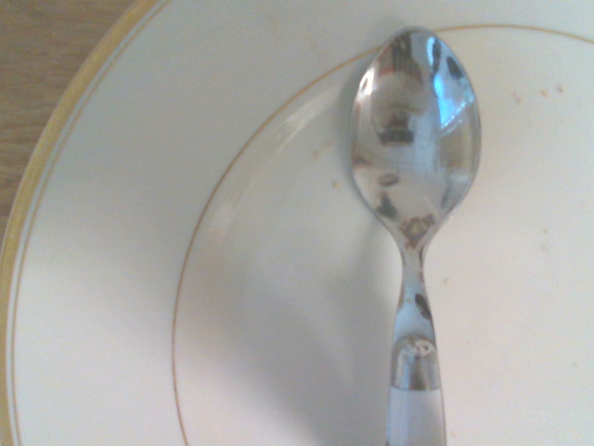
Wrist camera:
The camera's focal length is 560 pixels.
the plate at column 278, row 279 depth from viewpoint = 152 millimeters
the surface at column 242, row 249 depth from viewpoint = 151 millimeters
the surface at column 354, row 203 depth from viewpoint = 153 millimeters
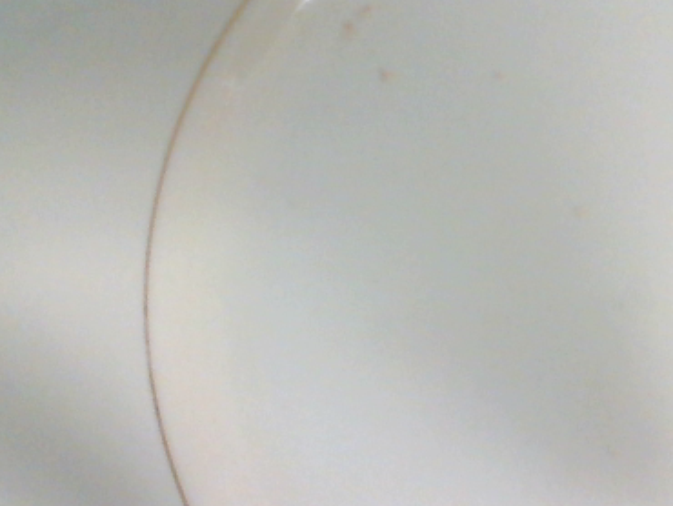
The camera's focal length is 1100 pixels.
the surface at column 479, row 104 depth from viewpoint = 185 millimeters
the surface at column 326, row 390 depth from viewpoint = 184 millimeters
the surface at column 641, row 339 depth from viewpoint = 182 millimeters
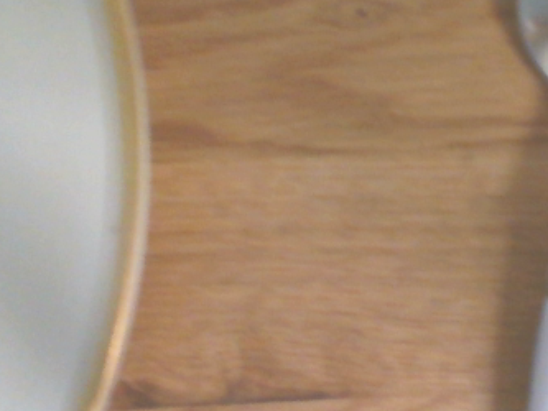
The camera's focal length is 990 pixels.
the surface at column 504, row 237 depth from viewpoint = 191 millimeters
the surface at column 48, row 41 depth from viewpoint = 175 millimeters
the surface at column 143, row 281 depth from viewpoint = 197 millimeters
